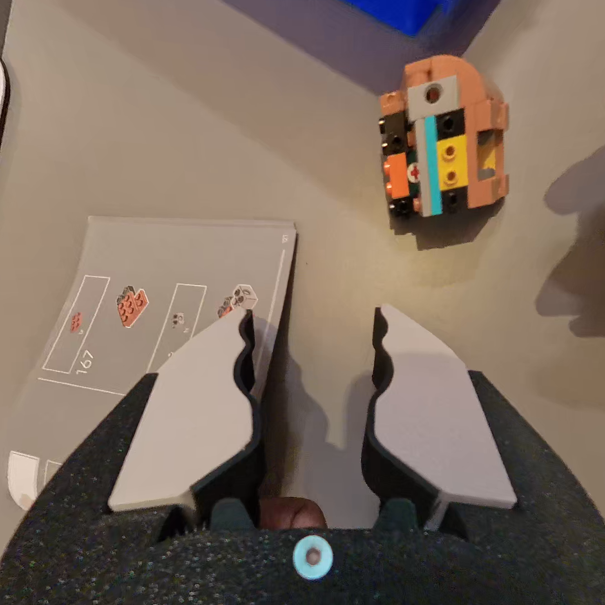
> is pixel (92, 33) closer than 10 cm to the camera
nope
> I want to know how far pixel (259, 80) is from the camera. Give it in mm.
185 mm
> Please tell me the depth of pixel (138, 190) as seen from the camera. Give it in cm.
20.0 cm
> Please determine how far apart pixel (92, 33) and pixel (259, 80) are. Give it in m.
0.114 m
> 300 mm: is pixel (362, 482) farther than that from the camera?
nope
